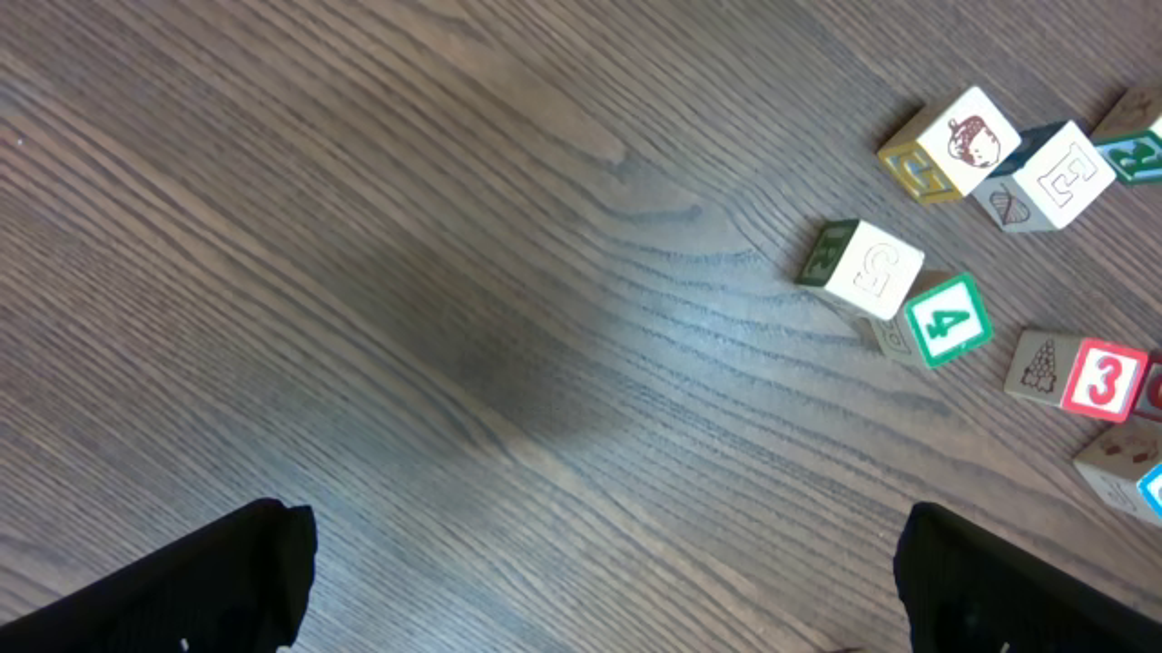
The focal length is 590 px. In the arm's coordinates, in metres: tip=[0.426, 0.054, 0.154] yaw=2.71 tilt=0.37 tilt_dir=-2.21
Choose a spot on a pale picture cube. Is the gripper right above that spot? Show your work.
Pale picture cube: pixel (1055, 175)
Spot straight below the gripper: (551, 373)
Error right in the image ≈ 0.192 m
Error up in the image ≈ 0.082 m
Image right, in the arm's axes = (cos(yaw), sin(yaw)) = (cos(2.71), sin(2.71)) = (-0.908, 0.418)
Image up, in the arm's axes = (-sin(yaw), cos(yaw)) = (-0.418, -0.908)
Move = error right × image right + error up × image up = 0.192 × (-0.908, 0.418) + 0.082 × (-0.418, -0.908) = (-0.209, 0.006) m
New position = tip + move = (0.426, 0.054) + (-0.209, 0.006) = (0.217, 0.060) m
Distance to move = √((-0.209)² + 0.006²) = 0.209 m
Lined up (within 0.02 m)? 0.209 ≥ 0.02, so no
